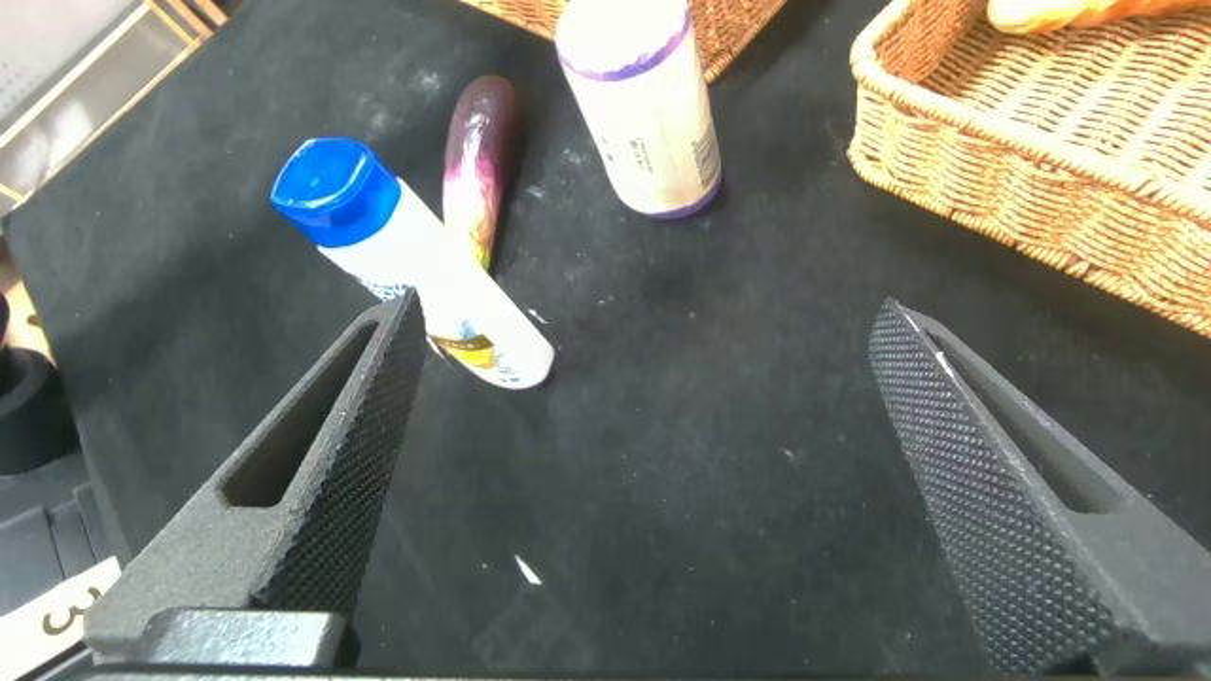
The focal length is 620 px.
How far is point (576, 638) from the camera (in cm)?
27.8
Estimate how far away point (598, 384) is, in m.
0.330
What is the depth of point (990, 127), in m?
0.245
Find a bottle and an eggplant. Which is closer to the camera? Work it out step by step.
Bottle: pixel (347, 201), depth ≈ 20.8 cm
Eggplant: pixel (481, 142), depth ≈ 39.4 cm
Compare the depths: 20.8 < 39.4
Answer: bottle
